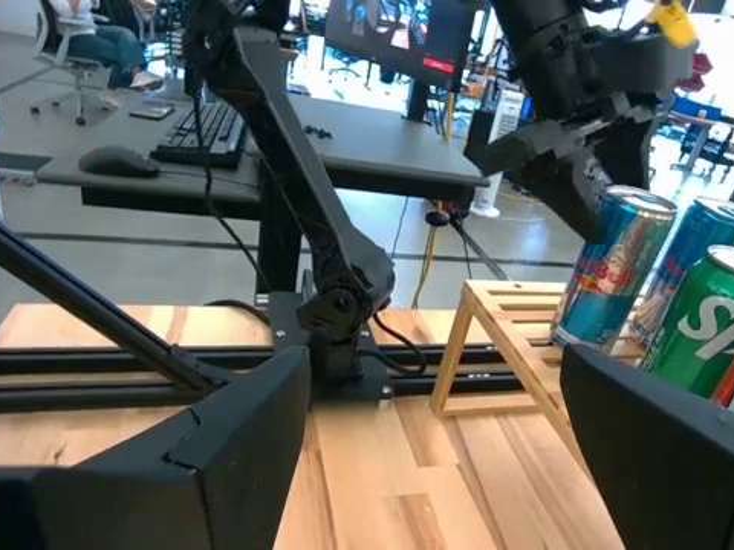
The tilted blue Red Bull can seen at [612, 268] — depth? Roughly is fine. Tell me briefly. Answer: About 355 millimeters from the camera.
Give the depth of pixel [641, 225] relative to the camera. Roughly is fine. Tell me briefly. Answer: Around 337 millimeters.
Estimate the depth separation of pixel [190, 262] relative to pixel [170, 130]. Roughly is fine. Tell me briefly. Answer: 1333 millimeters, approximately.
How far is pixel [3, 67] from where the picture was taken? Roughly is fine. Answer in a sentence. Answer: It's about 4091 millimeters away.
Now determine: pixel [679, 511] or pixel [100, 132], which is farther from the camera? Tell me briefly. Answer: Pixel [100, 132], I'd say.
